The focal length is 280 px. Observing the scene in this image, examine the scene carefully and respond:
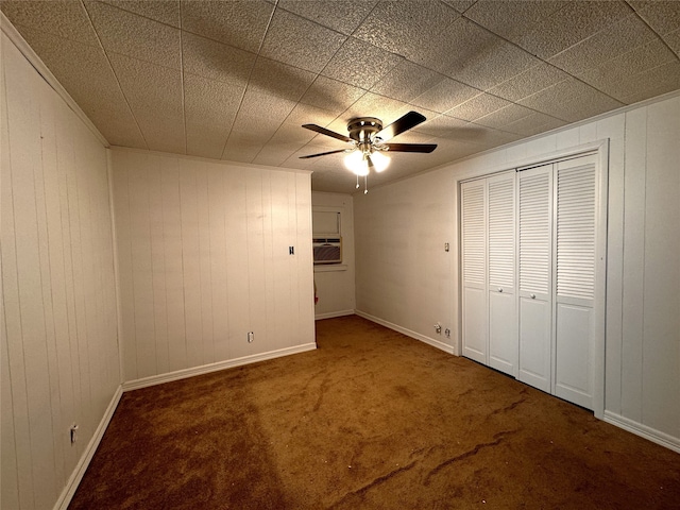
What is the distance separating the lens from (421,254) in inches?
156

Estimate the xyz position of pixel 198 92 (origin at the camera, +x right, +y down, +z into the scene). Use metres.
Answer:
(-0.90, -1.03, 1.77)

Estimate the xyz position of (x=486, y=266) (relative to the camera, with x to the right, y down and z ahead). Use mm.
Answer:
(1657, 127, 3164)

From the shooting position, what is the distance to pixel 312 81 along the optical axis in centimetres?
165

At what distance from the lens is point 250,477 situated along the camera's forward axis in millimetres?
1739

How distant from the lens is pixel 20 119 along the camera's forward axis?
4.26ft

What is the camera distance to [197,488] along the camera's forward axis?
167 cm

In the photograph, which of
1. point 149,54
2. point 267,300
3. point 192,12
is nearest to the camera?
point 192,12

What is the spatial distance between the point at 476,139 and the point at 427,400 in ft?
8.16

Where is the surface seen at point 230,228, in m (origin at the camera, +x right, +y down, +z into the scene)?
(-1.29, -0.31, 3.28)

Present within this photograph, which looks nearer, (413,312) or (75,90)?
(75,90)

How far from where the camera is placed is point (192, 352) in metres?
3.11

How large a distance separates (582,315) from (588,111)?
1638 mm

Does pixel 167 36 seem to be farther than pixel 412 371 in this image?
No

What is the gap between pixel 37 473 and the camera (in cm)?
129

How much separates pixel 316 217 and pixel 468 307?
301 centimetres

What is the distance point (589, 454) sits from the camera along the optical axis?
188 centimetres

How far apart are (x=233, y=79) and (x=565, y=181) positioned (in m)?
2.76

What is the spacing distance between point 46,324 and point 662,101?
3.98 meters

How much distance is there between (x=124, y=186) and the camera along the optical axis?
2783 millimetres

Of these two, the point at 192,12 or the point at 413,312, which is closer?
the point at 192,12

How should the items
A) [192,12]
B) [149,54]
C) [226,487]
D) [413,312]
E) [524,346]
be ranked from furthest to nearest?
[413,312] → [524,346] → [226,487] → [149,54] → [192,12]

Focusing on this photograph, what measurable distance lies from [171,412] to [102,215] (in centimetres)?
183
